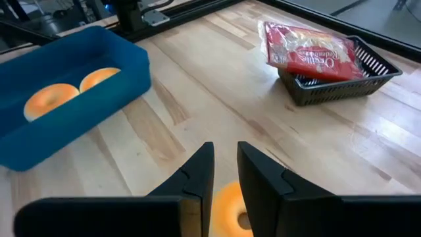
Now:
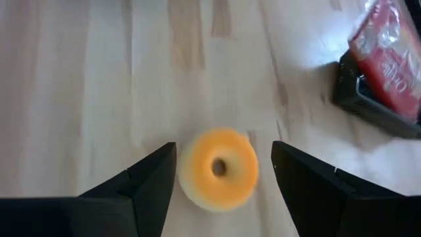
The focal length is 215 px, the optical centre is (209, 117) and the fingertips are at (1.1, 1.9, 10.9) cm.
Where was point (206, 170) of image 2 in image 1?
[238, 229]
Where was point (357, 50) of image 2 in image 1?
[277, 63]
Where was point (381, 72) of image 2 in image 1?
[307, 64]
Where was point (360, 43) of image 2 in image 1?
[275, 58]
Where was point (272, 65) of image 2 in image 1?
[233, 113]
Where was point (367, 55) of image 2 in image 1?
[287, 62]
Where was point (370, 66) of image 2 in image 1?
[295, 66]
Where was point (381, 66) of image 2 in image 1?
[302, 61]
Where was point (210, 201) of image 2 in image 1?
out of view
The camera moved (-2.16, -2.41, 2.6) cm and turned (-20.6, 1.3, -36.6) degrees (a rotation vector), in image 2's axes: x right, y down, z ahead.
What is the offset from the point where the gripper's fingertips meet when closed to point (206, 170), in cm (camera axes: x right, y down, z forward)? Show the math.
Same point in image 1: (238, 229)
Lens distortion: small
With the camera's turn undone = (238, 229) rotated by (20.6, -1.3, 36.6) degrees = (188, 142)
Disparity in y = 142 - 170 = -28 px
Pixels from centre = 142 - 117 = 25 px
Depth = (focal length * move down - pixels from centre * move ahead) / disparity = (215 * (-2.41) - 25 * 2.6) / (-28) = (-518.15 - 65) / (-28) = -583.15 / (-28) = 20.8 cm
Right of the camera = (x - centre x) * depth / focal length = (206 - 209) * 20.8 / 215 = -0.3 cm
Down from the camera = (y - centre y) * depth / focal length = (170 - 117) * 20.8 / 215 = 5.1 cm
Offset = (right, down, depth) - fingertips = (-0.3, 5.1, 20.8) - (1.1, 1.9, 10.9) = (-1.4, 3.2, 9.9) cm
Between the fingers? no
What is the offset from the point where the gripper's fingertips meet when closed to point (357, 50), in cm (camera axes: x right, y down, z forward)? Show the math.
Same point in image 1: (277, 63)
Lens distortion: small
With the camera's turn undone = (277, 63) rotated by (20.6, -1.3, 36.6) degrees = (326, 36)
Disparity in x = 326 - 357 = -31 px
Pixels from centre = 326 - 209 = 117 px
Depth = (focal length * move right - pixels from centre * move ahead) / disparity = (215 * (-2.16) - 117 * 2.6) / (-31) = (-464.4 - 304.2) / (-31) = -768.6 / (-31) = 24.8 cm
Right of the camera ~ 17.3 cm
Down from the camera ~ -7.9 cm
Offset = (right, down, depth) - fingertips = (17.3, -7.9, 24.8) - (1.1, 1.9, 10.9) = (16.2, -9.8, 13.9) cm
Between the fingers? no
